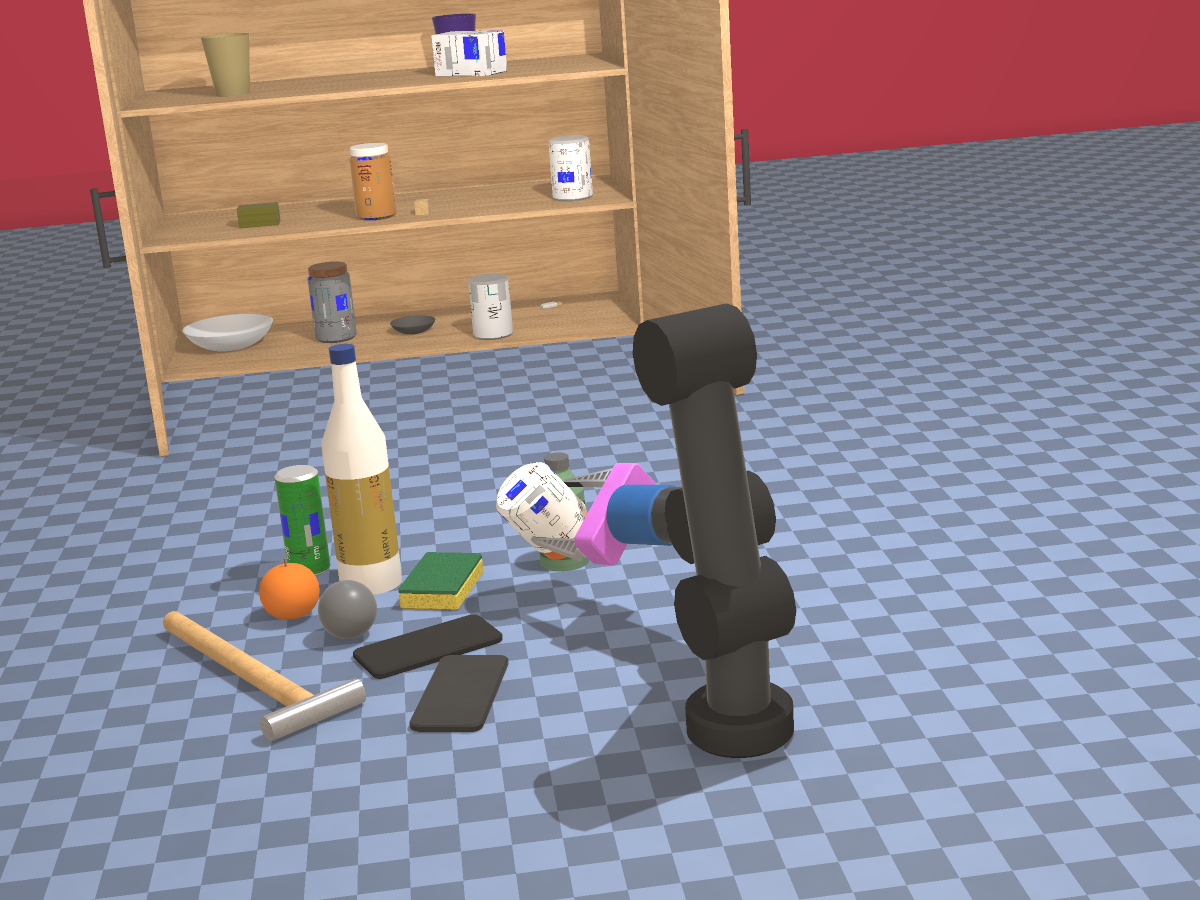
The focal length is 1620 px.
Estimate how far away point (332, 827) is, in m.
1.474
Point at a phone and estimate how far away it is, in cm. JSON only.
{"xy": [459, 694], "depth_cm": 168.4}
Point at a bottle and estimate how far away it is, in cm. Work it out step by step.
Pixel: (359, 483)
Edges: (325, 473), (388, 465)
Apparent size = √((388 - 325)² + (473 - 465)²) = 64 px
True size ≈ 7.4 cm
Depth = focal length · true size / apparent size = 1620 · 7.4 / 64 = 187.3 cm
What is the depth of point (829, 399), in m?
2.554
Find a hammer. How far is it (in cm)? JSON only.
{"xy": [269, 681], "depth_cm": 171.1}
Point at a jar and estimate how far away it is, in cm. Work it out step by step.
Pixel: (540, 505)
Edges: (510, 476), (572, 538)
Apparent size = √((572 - 510)² + (538 - 476)²) = 88 px
True size ≈ 10.3 cm
Depth = focal length · true size / apparent size = 1620 · 10.3 / 88 = 189.6 cm
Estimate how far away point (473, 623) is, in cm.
184.5
